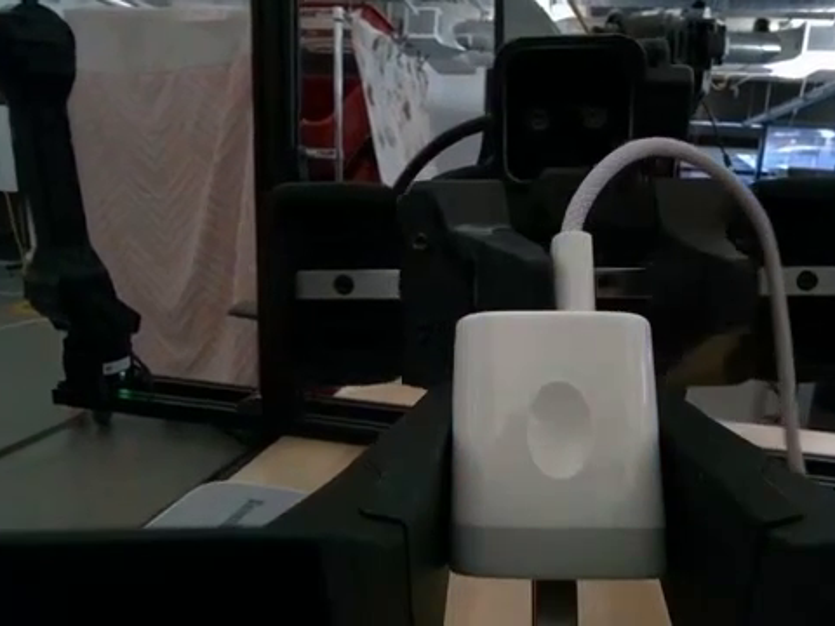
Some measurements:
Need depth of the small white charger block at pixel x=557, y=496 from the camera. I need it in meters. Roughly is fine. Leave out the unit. 0.08
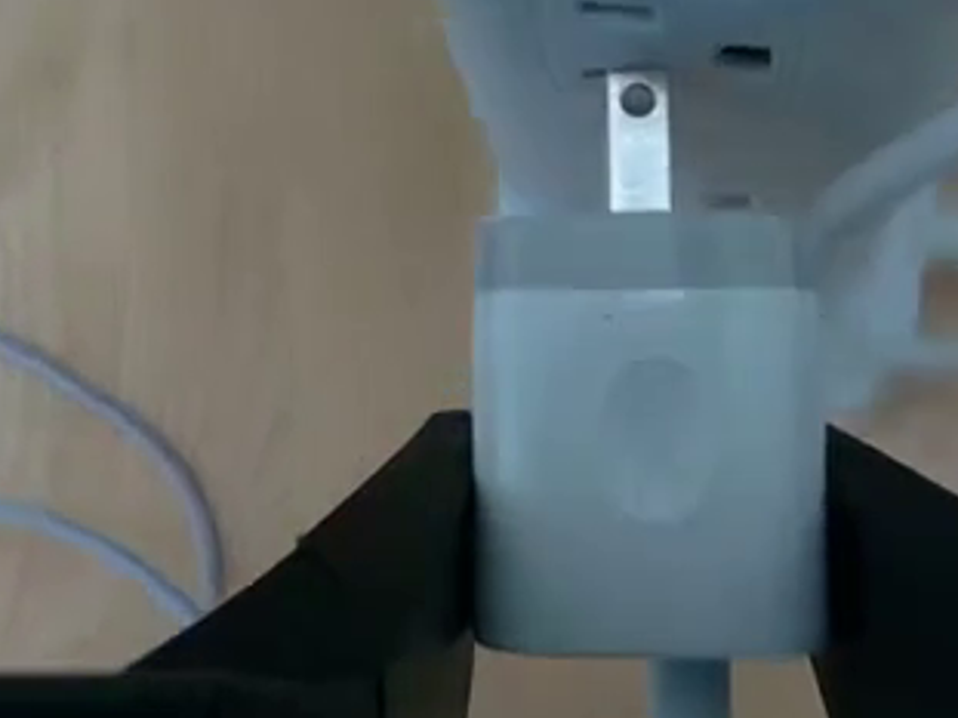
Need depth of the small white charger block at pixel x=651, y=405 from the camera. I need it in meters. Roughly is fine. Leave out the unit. 0.08
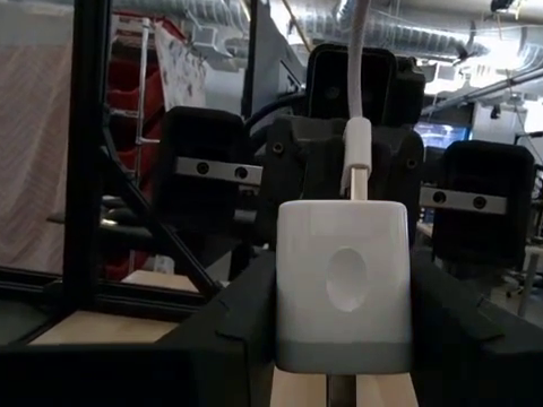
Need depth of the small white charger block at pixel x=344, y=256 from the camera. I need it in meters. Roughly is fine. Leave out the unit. 0.08
